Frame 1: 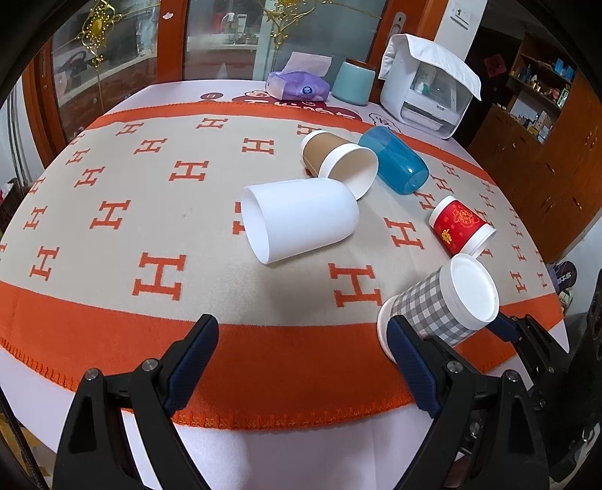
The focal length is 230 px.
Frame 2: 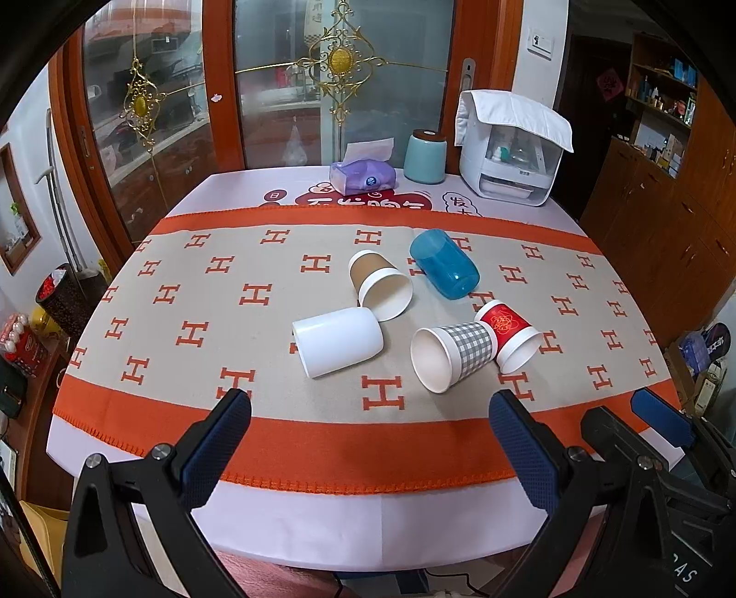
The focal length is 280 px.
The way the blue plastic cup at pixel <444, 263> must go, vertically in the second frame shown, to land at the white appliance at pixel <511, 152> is up.
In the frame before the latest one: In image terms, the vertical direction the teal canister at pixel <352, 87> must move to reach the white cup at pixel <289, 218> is down.
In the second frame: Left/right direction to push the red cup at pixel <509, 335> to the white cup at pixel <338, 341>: left.
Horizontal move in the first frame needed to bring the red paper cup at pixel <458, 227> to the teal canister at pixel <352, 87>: left.
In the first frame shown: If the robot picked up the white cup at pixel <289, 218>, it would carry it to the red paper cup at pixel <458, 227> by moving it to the right in the frame.
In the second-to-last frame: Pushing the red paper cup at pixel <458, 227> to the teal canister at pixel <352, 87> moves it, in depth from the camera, farther
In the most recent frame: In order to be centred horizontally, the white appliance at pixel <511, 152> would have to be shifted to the left.
